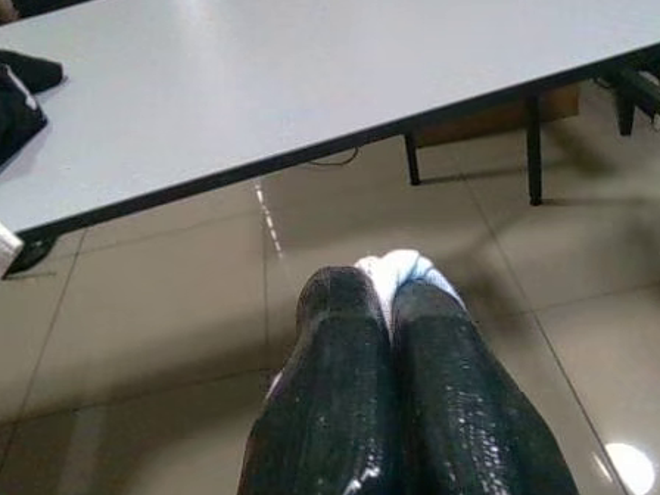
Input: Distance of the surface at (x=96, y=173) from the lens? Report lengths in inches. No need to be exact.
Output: Close to 21 inches.
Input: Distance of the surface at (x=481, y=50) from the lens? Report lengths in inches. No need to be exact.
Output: Close to 21 inches.
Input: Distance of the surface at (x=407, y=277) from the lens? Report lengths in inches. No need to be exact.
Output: Close to 4 inches.
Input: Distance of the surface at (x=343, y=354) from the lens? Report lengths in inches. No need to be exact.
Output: Close to 3 inches.
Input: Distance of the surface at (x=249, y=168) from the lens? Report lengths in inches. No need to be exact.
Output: Close to 19 inches.
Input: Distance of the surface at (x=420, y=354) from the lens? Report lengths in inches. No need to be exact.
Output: Close to 3 inches.
